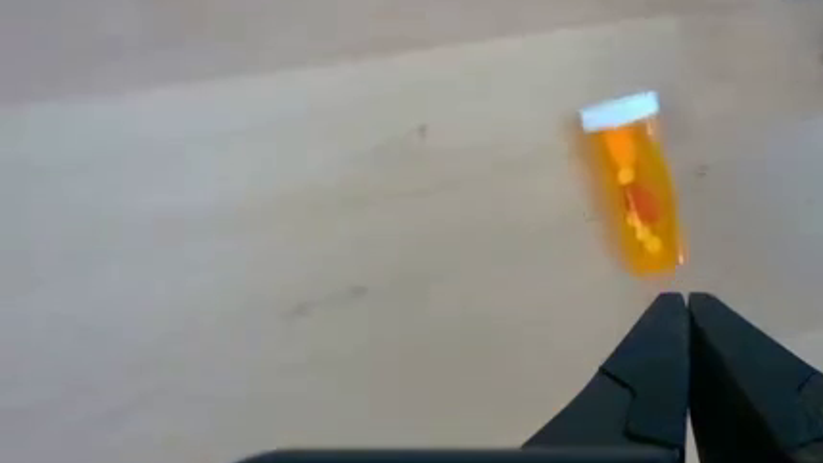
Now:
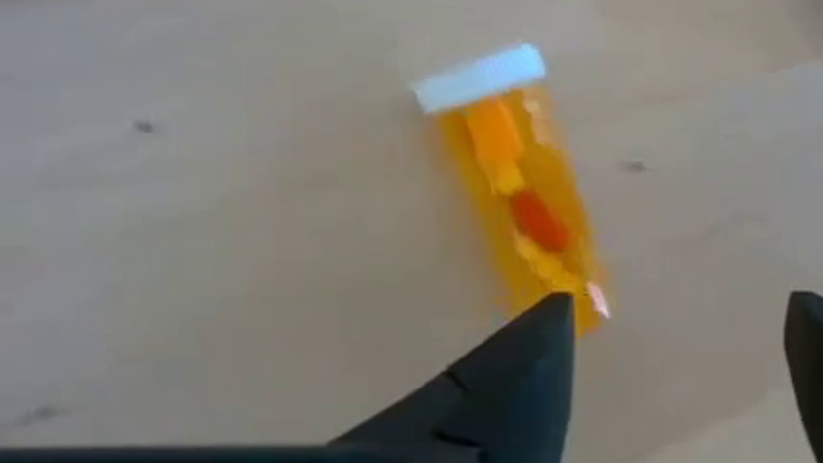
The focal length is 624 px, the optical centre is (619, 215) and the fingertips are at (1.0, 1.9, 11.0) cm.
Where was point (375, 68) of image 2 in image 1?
[554, 103]
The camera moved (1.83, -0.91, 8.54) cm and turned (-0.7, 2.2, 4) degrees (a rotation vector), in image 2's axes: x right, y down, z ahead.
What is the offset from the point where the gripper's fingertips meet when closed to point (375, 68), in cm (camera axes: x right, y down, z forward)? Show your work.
In image 1: (554, 103)
Lens distortion: small
With the camera's turn undone = (554, 103) rotated by (0.7, -2.2, -4) degrees = (522, 100)
Parallax in x = 522 − 375 = 147 px
Pixels from centre = 522 − 619 = -97 px
Depth = (focal length × move right − pixels from centre × move ahead) / parallax = (624 × 1.83 − (-97) × 8.54) / 147 = (1141.92 − (-828.38)) / 147 = 1970.3 / 147 = 13.4 cm
Right of the camera = (x − centre x) × depth / focal length = (375 − 619) × 13.4 / 624 = -5.2 cm
Down from the camera = (y − centre y) × depth / focal length = (68 − 215) × 13.4 / 624 = -3.2 cm
From the fingertips = (right, down, depth) − fingertips = (-5.2, -3.2, 13.4) − (1.0, 1.9, 11.0) = (-6.2, -5.1, 2.4) cm
Between the fingers? no
